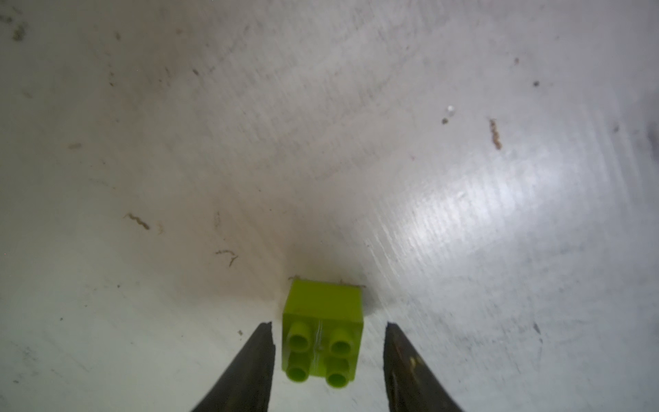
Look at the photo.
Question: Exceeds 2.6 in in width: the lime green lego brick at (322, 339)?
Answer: nope

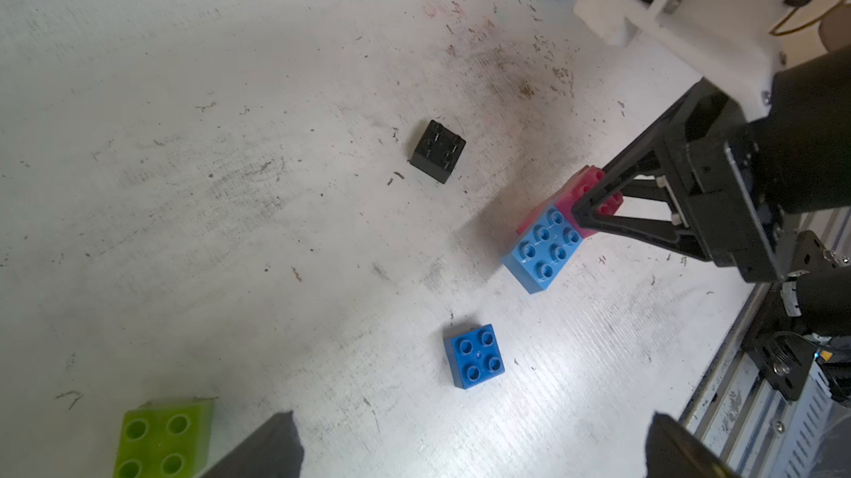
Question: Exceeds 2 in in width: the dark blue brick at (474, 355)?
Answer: nope

